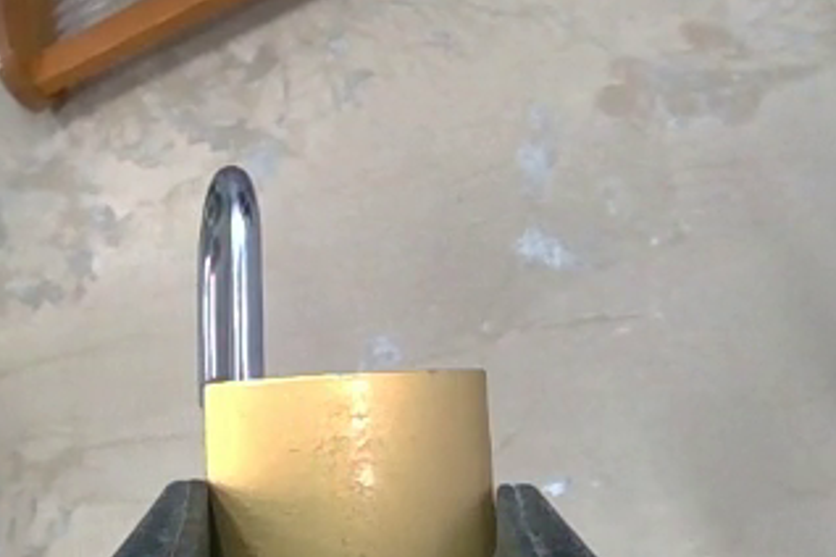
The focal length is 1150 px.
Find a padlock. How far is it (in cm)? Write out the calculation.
Position in the image: (348, 455)
Endpoints: (202, 399), (486, 384)
Span in the image = sqrt((486 - 202)**2 + (399 - 384)**2) = 284 px
Real span ~ 3.7 cm
Depth = focal length * real span / span in the image = 1150 * 3.7 / 284 = 15.0 cm
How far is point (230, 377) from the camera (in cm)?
15.5
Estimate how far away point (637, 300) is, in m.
0.383
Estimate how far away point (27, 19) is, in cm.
53.0
